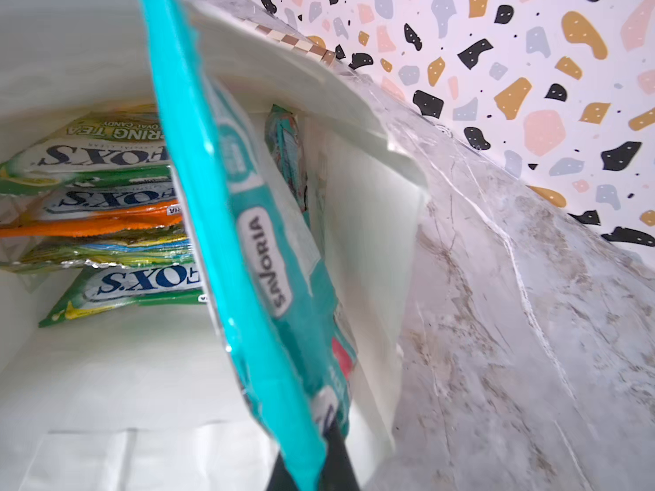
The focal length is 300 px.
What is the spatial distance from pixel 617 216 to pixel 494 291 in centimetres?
25.2

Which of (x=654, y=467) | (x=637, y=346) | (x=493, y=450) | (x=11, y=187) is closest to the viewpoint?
(x=11, y=187)

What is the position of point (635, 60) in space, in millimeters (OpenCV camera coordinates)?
(350, -198, 352)

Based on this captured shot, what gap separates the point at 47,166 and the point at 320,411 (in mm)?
196

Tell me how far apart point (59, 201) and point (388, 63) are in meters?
0.527

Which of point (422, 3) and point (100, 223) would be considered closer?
point (100, 223)

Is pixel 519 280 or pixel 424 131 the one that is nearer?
pixel 519 280

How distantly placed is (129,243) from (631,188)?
0.589 meters

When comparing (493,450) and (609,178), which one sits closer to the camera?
(493,450)

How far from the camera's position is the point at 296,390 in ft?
0.198

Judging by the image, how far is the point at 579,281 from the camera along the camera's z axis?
1.288 ft

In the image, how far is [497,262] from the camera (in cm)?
38.2

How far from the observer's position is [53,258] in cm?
17.1

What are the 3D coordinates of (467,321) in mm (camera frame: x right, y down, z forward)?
(151, 77, 332)

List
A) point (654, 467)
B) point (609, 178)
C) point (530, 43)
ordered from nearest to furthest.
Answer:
point (654, 467) → point (530, 43) → point (609, 178)

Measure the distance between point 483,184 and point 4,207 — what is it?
511mm

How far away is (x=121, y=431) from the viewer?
0.497 ft

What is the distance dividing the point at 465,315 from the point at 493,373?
57 mm

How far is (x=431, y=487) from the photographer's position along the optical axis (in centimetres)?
25.1

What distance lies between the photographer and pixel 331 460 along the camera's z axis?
0.219 ft

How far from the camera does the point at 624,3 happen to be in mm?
333

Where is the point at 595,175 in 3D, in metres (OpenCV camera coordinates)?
(0.376, -0.093, 0.435)

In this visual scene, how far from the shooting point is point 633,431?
1.017 ft
